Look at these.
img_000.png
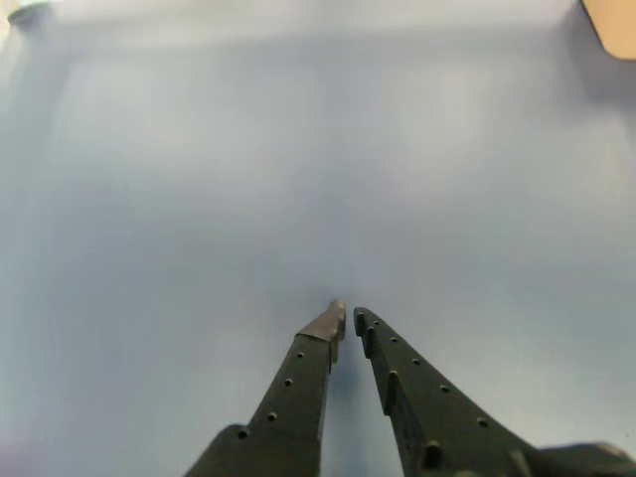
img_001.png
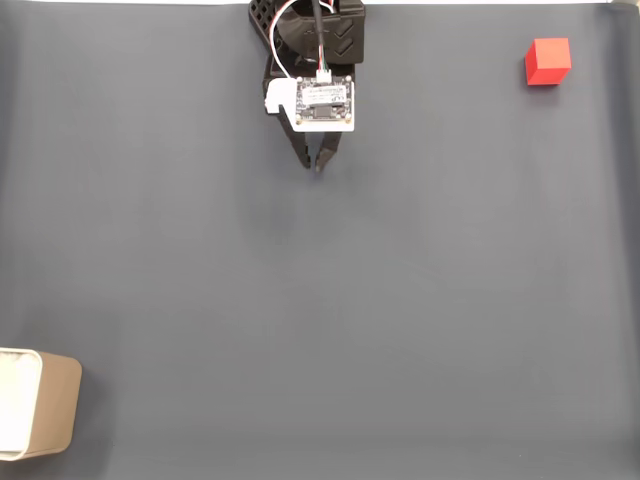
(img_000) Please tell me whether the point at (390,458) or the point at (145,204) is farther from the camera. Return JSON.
{"answer": "point at (145,204)"}

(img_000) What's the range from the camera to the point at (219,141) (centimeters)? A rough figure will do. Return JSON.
{"answer_cm": 17}

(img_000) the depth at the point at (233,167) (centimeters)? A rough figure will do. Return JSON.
{"answer_cm": 16}

